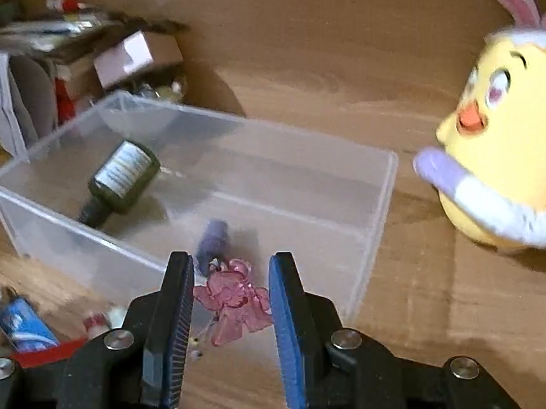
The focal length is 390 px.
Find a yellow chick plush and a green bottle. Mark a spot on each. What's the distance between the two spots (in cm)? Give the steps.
Yellow chick plush: pixel (518, 164), depth ≈ 20.9 cm
Green bottle: pixel (122, 178), depth ≈ 30.1 cm
Offset across the image ≈ 27.5 cm
Depth offset = 30.1 - 20.9 = 9.2 cm
Distance = sqrt(offset across the image^2 + depth offset^2) = sqrt(27.5^2 + 9.2^2) = 29.0 cm
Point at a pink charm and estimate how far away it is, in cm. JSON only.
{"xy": [228, 293], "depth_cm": 12.6}
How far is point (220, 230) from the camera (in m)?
0.282
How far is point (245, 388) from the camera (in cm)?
20.2
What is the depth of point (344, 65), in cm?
38.0
